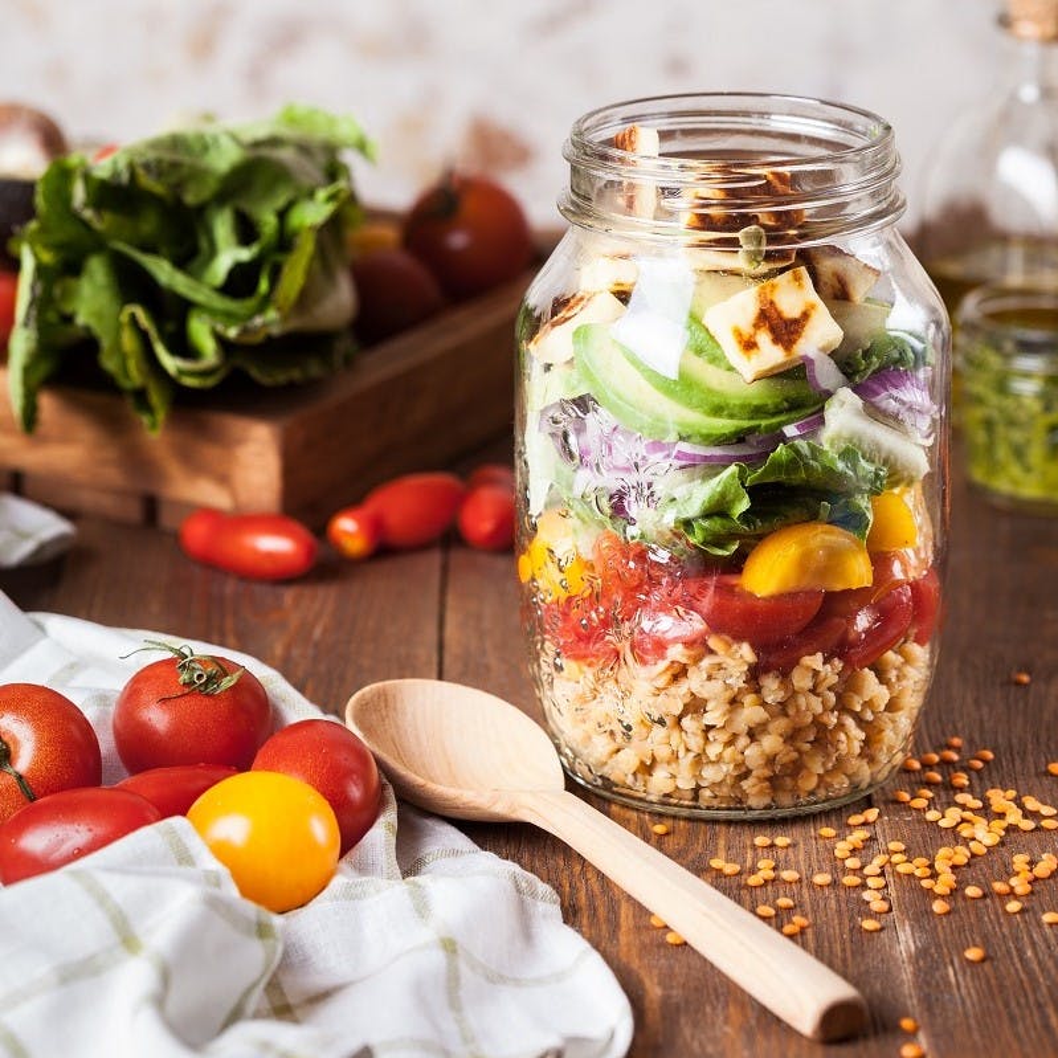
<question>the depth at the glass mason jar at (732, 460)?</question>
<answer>54.6 cm.</answer>
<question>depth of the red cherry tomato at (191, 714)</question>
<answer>57.7 cm.</answer>
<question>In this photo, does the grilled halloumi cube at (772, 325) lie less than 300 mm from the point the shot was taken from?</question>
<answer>No.</answer>
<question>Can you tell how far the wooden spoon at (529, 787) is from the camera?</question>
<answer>58.3 cm.</answer>
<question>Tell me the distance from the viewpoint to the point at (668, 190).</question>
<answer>55.2 cm.</answer>
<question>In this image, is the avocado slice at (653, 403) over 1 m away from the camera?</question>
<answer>No.</answer>
